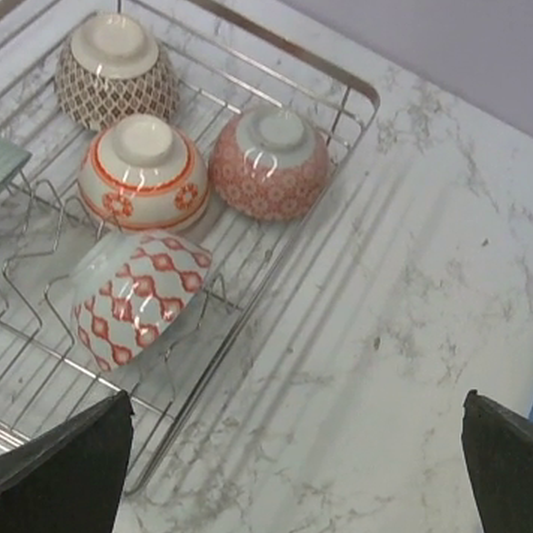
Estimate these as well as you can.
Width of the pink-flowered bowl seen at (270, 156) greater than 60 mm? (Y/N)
Y.
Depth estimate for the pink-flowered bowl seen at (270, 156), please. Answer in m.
0.498 m.
